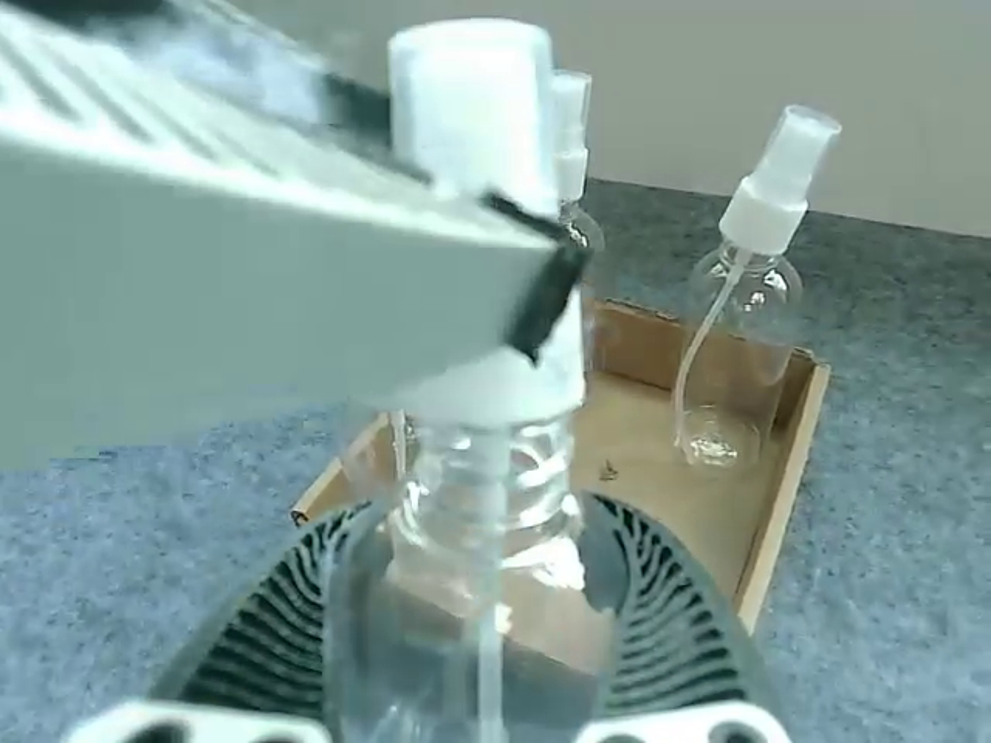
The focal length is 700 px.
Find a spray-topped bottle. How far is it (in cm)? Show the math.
Position in the image: (745, 287)
Edge pixels: (690, 274), (800, 297)
Apparent size = sqrt((800 - 690)^2 + (297 - 274)^2) = 112 px
Actual size ≈ 3.7 cm
Depth = focal length * actual size / apparent size = 700 * 3.7 / 112 = 23.1 cm
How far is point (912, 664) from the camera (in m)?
0.23
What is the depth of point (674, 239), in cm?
41.6
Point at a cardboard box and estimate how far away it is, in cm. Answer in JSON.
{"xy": [731, 519], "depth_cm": 27.4}
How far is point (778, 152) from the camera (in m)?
0.21
